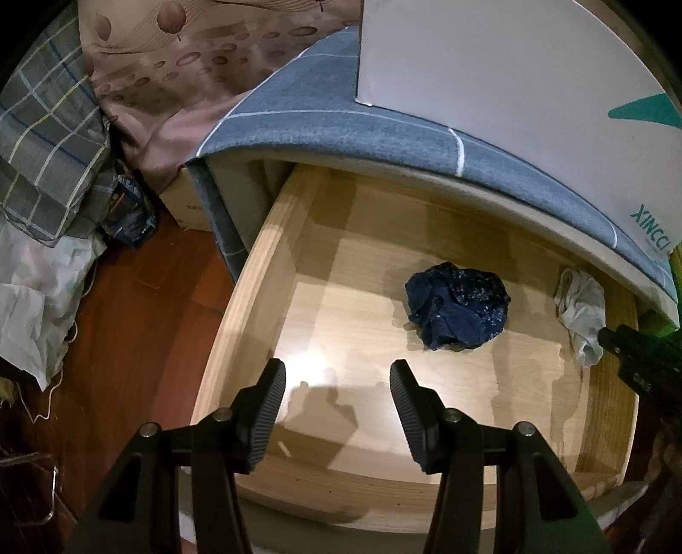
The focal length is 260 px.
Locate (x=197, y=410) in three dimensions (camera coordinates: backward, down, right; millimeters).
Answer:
(-116, 63, -75)

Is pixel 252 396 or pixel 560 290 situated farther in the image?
pixel 560 290

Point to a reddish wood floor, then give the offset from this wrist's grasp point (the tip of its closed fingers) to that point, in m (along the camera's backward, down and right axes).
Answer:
(141, 341), offset (-0.374, 0.086, -0.482)

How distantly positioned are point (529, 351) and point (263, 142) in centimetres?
27.6

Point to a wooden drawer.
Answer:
(264, 273)

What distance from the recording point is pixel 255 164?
14.4cm

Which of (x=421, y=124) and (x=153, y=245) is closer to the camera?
(x=421, y=124)

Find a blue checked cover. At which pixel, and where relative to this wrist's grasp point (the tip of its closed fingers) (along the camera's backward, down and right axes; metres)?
(324,128), offset (0.034, -0.105, -0.005)

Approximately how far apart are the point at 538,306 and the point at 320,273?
0.233 metres

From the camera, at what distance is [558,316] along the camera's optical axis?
8.54 inches

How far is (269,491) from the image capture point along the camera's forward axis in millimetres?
102

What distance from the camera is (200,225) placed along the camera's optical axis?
22.99 inches

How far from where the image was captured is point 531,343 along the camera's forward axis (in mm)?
207

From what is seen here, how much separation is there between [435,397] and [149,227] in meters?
0.787

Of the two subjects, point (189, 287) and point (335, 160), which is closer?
point (335, 160)

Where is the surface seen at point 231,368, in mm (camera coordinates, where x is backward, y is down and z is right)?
(-130, 41, -58)

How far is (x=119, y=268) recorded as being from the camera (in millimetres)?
573

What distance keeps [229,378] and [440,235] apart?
22.7cm

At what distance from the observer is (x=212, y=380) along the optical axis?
0.123 meters

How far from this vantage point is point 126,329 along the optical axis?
1.682 ft
